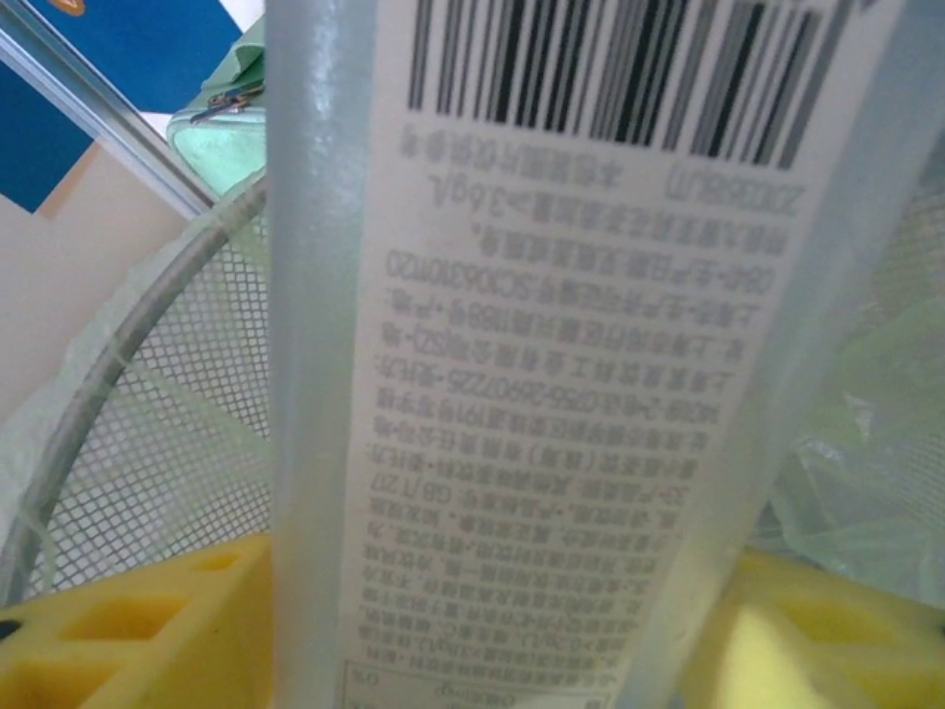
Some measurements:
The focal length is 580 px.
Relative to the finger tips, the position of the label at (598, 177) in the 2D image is higher.
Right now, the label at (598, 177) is 6.7 centimeters from the gripper tips.
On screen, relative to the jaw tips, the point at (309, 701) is lower.
